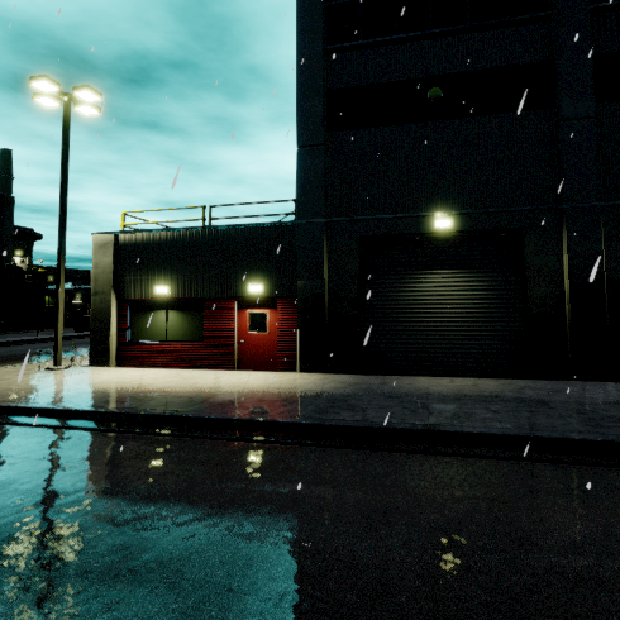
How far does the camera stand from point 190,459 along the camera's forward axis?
22.3 feet

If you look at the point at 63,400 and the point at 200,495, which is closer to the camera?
the point at 200,495

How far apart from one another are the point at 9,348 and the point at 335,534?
28.2m

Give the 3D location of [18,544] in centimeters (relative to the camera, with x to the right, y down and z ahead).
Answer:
(-298, 239, 461)

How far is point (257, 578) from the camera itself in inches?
153

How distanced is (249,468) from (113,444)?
289cm

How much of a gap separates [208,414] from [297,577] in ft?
16.2

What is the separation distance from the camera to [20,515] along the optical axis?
5.23 metres

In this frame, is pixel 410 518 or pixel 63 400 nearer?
pixel 410 518

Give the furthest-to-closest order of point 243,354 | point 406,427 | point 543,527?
point 243,354 → point 406,427 → point 543,527

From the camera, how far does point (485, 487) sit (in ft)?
17.8

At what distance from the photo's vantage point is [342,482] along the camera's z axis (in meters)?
5.76

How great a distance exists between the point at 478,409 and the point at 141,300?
476 inches

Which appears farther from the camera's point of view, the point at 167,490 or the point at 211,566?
the point at 167,490

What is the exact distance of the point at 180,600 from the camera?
3.66 m

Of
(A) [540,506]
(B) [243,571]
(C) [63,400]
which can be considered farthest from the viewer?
(C) [63,400]

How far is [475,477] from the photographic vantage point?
226 inches

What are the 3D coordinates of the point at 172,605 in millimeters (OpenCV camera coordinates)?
(-1102, 2389, 3609)

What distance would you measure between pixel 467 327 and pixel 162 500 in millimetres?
9713

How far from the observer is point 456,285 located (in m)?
12.3

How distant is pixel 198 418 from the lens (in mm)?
8279

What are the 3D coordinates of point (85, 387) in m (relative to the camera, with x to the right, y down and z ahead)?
(-6.02, 2.04, 11.59)

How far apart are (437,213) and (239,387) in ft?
24.9
